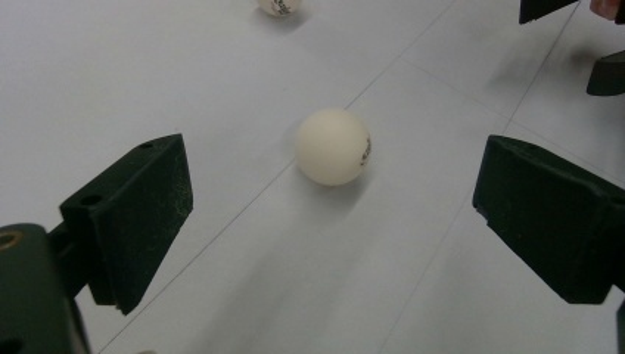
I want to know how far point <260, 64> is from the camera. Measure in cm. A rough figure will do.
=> approx. 23 cm
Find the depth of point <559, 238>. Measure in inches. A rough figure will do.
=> approx. 3 in
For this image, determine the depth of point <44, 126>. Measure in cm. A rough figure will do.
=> approx. 18 cm
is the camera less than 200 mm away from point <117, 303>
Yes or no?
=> yes
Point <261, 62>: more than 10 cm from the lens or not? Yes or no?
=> yes
